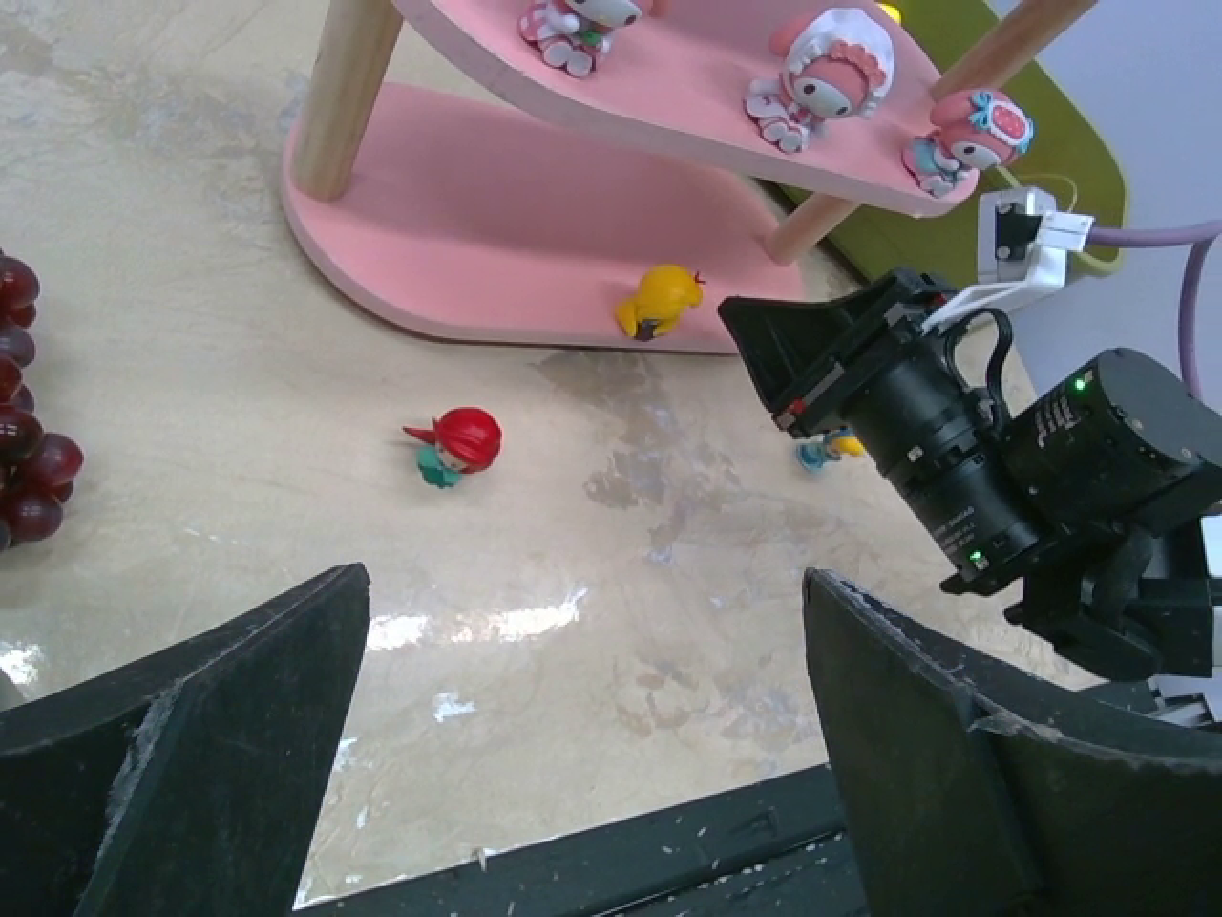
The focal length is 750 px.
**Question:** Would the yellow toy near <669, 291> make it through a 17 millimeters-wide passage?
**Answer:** No

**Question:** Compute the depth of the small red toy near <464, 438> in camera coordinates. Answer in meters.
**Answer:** About 0.373 meters.

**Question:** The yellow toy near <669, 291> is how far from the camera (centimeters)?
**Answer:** The depth is 44.9 centimeters.

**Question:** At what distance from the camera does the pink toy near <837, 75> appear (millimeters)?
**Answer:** Roughly 313 millimeters from the viewpoint.

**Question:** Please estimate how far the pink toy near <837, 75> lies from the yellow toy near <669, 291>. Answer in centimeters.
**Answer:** They're about 16.2 centimeters apart.

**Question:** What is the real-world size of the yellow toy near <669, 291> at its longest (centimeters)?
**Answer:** Probably 5.6 centimeters.

